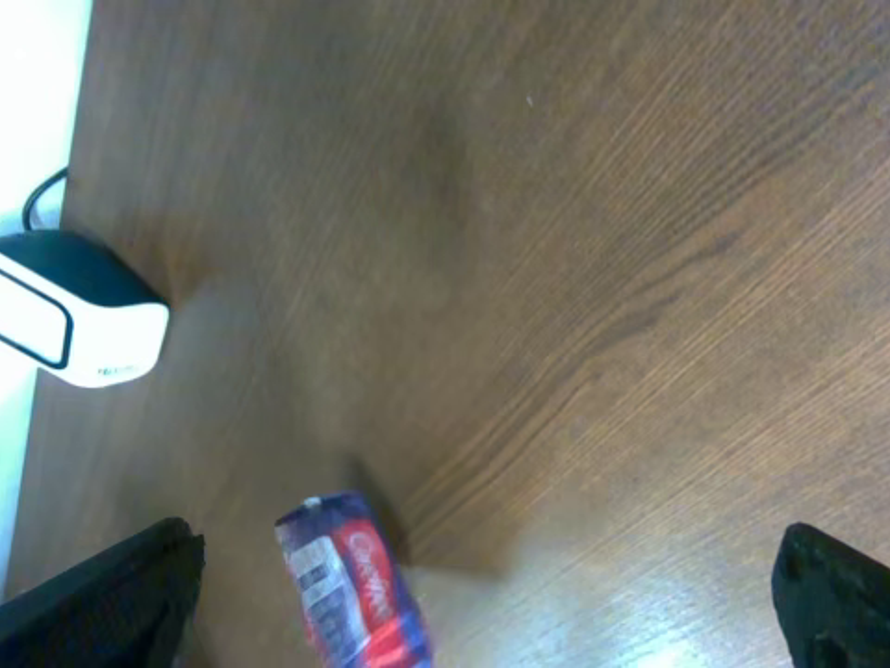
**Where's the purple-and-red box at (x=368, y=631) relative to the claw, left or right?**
Left

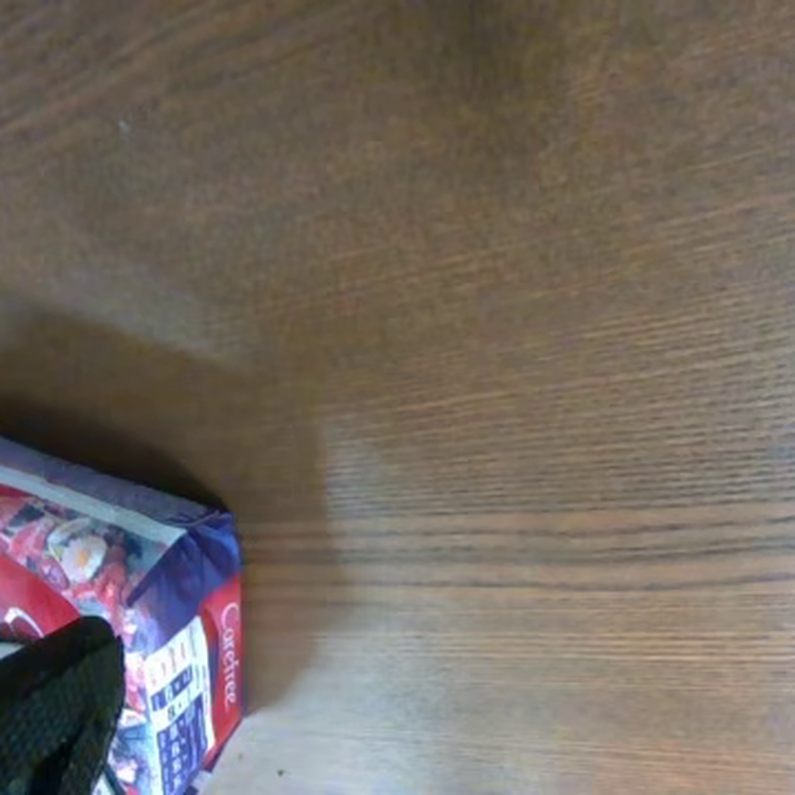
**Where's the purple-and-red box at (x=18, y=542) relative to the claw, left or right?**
Left

